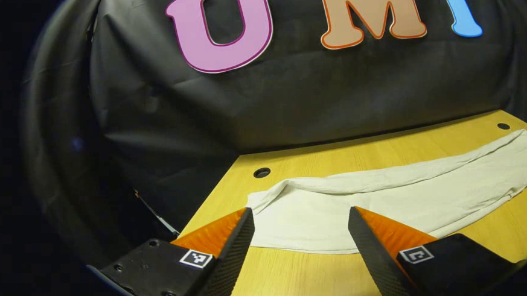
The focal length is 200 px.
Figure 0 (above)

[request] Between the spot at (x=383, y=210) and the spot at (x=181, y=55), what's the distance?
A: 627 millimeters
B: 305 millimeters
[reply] A
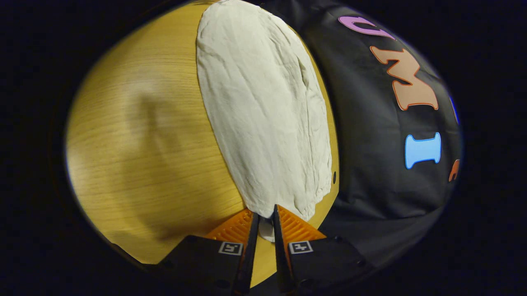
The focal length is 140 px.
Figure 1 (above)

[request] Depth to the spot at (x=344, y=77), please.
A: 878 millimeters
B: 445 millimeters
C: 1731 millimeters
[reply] B
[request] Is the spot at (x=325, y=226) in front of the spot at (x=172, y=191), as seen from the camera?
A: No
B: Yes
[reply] A
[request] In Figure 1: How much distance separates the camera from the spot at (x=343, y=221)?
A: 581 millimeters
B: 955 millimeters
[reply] A
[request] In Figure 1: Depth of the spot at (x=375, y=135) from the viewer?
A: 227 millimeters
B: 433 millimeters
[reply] B
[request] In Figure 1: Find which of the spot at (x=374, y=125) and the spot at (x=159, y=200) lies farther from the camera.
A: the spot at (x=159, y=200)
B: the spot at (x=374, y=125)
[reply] B
